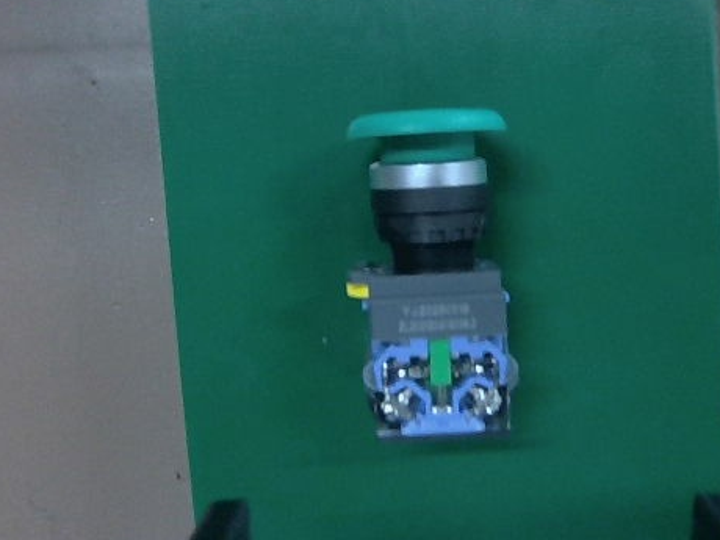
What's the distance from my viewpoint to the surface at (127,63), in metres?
Around 0.266 metres.
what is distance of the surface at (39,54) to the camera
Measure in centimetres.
Roughly 26.8 centimetres from the viewpoint.
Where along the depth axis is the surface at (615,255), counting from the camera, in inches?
Roughly 7.4 inches from the viewpoint.
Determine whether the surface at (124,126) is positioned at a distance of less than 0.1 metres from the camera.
no
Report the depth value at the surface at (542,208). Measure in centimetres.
18.9 centimetres from the camera.
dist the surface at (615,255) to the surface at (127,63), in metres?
About 0.185 metres apart.
